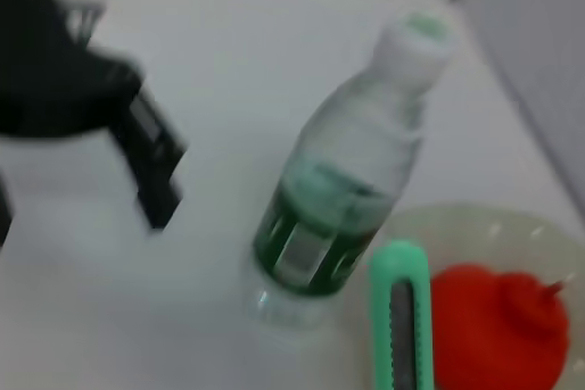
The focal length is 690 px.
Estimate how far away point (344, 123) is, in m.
0.336
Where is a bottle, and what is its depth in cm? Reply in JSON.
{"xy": [349, 164], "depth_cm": 33.7}
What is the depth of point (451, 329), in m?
0.387
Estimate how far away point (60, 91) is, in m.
0.277
